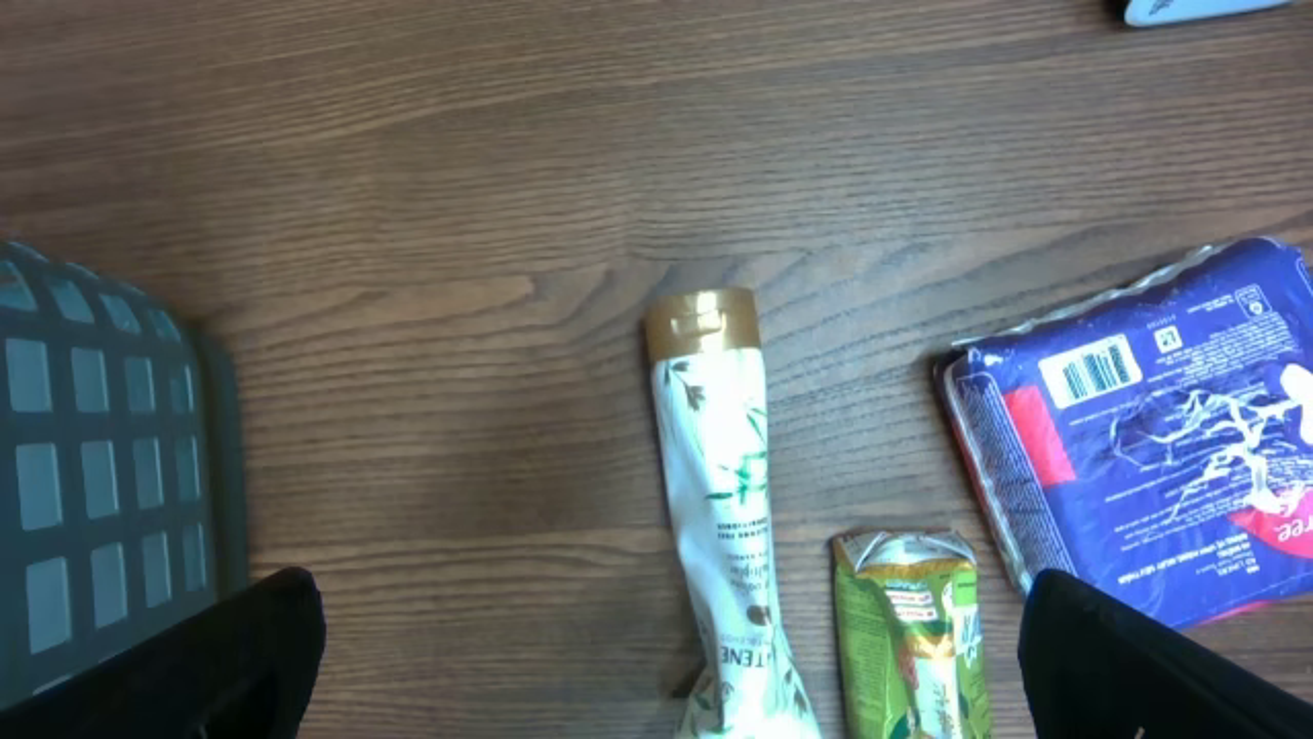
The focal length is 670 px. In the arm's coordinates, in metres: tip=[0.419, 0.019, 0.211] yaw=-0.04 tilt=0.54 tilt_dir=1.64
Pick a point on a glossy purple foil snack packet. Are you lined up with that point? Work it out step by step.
Glossy purple foil snack packet: at (1129, 407)
Where the gripper would land: (683, 493)
Gap right in the picture ≈ 0.164 m
Gap up in the picture ≈ 0.036 m
Picture right, in the arm's axes = (cos(yaw), sin(yaw)) = (cos(-0.04), sin(-0.04)) = (0.999, -0.040)
Picture up, in the arm's axes = (-sin(yaw), cos(yaw)) = (0.040, 0.999)
Move = gap right × picture right + gap up × picture up = 0.164 × (0.999, -0.040) + 0.036 × (0.040, 0.999) = (0.165, 0.029) m
Goal = tip + move = (0.419, 0.019) + (0.165, 0.029) = (0.584, 0.048) m
Length of the move = √(0.165² + 0.029²) = 0.168 m
Lined up (within 0.02 m)? 0.168 ≥ 0.02, so no
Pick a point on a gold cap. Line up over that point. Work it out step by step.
Gold cap: at (700, 321)
Where the gripper would land: (683, 493)
Gap right in the picture ≈ 0.006 m
Gap up in the picture ≈ 0.069 m
Picture right, in the arm's axes = (cos(yaw), sin(yaw)) = (cos(-0.04), sin(-0.04)) = (0.999, -0.040)
Picture up, in the arm's axes = (-sin(yaw), cos(yaw)) = (0.040, 0.999)
Move = gap right × picture right + gap up × picture up = 0.006 × (0.999, -0.040) + 0.069 × (0.040, 0.999) = (0.009, 0.069) m
Goal = tip + move = (0.419, 0.019) + (0.009, 0.069) = (0.428, 0.088) m
Length of the move = √(0.009² + 0.069²) = 0.070 m
Lined up to begin with (within 0.02 m)? 0.070 ≥ 0.02, so no
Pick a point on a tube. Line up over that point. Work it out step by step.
Tube: at (749, 701)
Where the gripper would land: (683, 493)
Gap right in the picture ≈ 0.025 m
Gap up in the picture ≈ -0.075 m
Picture right, in the arm's axes = (cos(yaw), sin(yaw)) = (cos(-0.04), sin(-0.04)) = (0.999, -0.040)
Picture up, in the arm's axes = (-sin(yaw), cos(yaw)) = (0.040, 0.999)
Move = gap right × picture right + gap up × picture up = 0.025 × (0.999, -0.040) + (-0.075) × (0.040, 0.999) = (0.022, -0.076) m
Goal = tip + move = (0.419, 0.019) + (0.022, -0.076) = (0.441, -0.057) m
Length of the move = √(0.022² + (-0.076)²) = 0.079 m
Lined up to begin with (within 0.02 m)? 0.079 ≥ 0.02, so no
